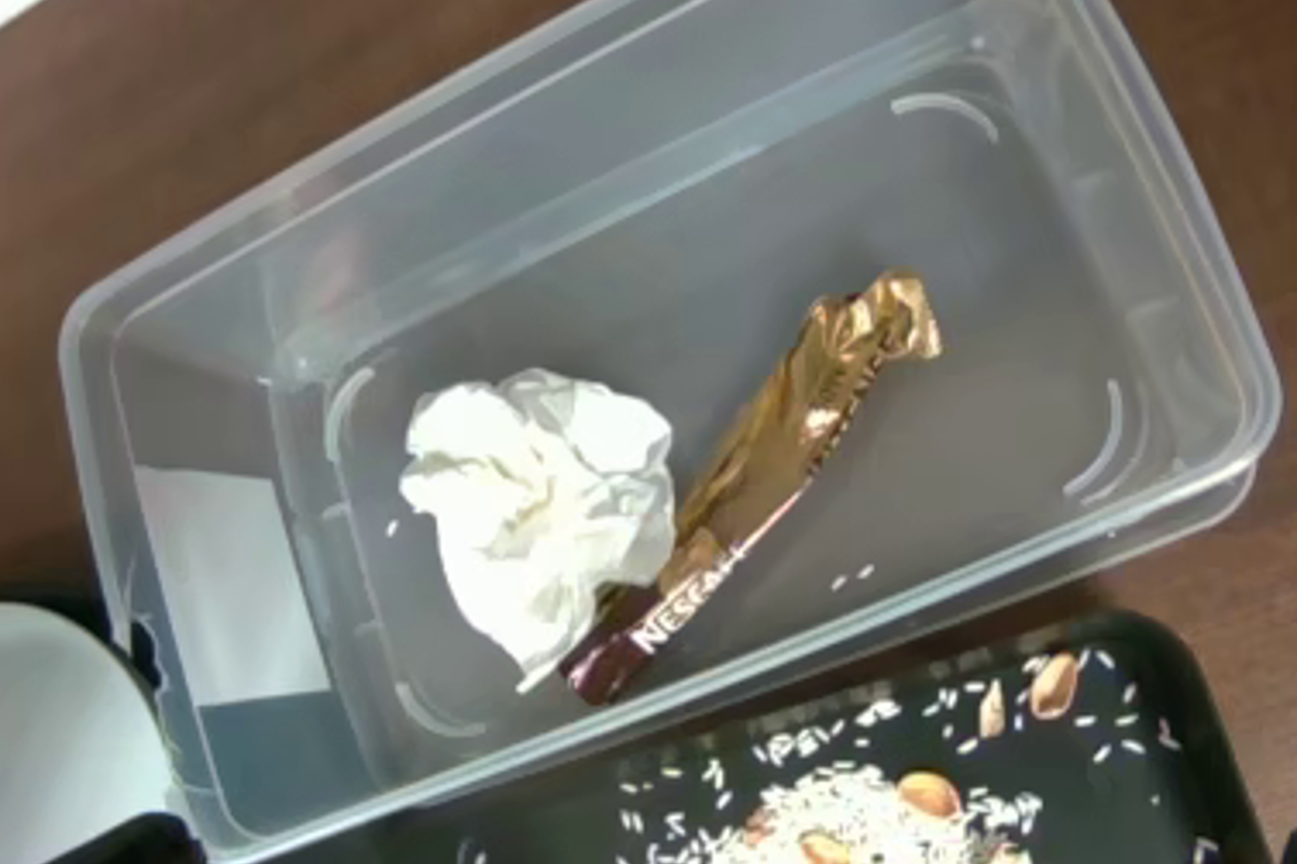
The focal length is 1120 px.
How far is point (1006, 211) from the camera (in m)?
0.37
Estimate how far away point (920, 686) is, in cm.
36.1
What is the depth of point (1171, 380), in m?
0.35
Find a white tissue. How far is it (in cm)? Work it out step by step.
Pixel: (538, 476)
Edge pixels: (444, 559), (670, 443)
Apparent size = sqrt((670 - 444)^2 + (559 - 443)^2) = 254 px
Real size: about 8.2 cm
Depth = focal length * real size / apparent size = 1120 * 8.2 / 254 = 36.2 cm
